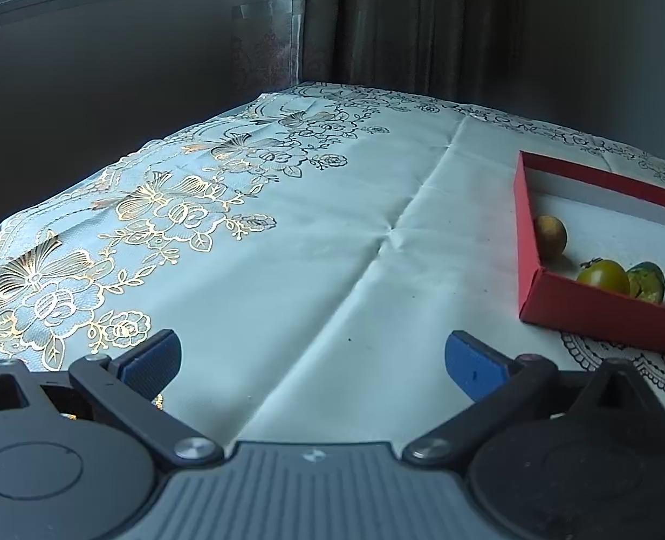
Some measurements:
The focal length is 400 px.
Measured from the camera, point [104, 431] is 6.1 centimetres away.
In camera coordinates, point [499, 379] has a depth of 10.1 centimetres.
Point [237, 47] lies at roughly 67.1 centimetres from the camera.
